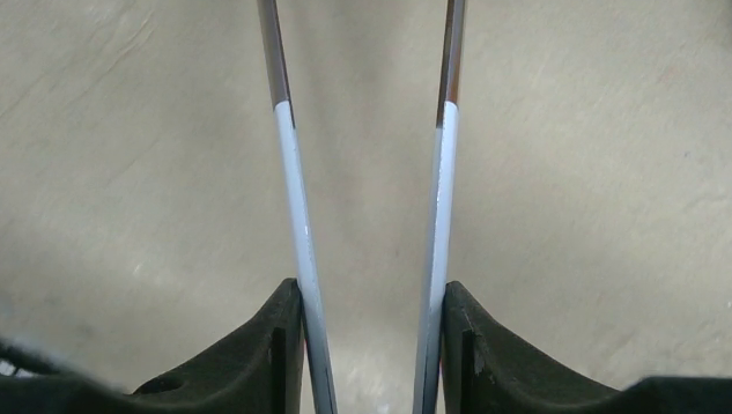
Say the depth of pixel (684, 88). Roughly 23.3 cm.
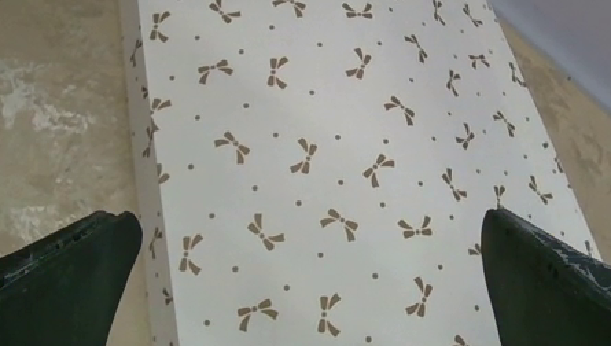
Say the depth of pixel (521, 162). Roughly 34.0 cm.
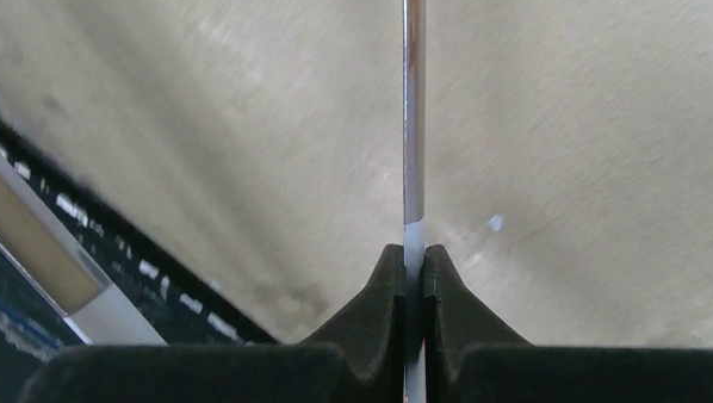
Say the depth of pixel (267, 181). Roughly 18.7 cm.
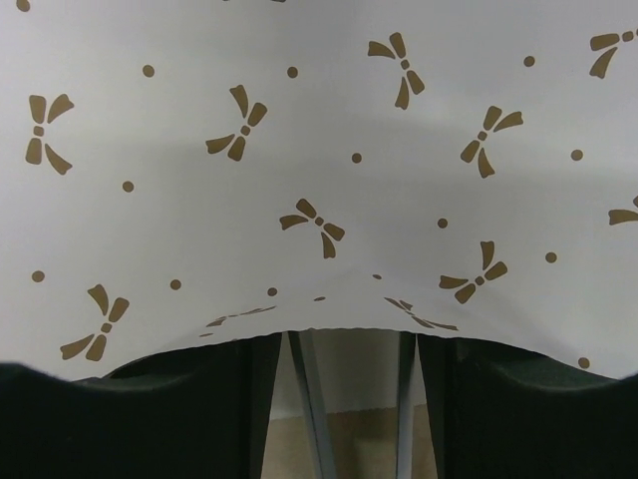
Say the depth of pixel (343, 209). Roughly 14.8 cm.
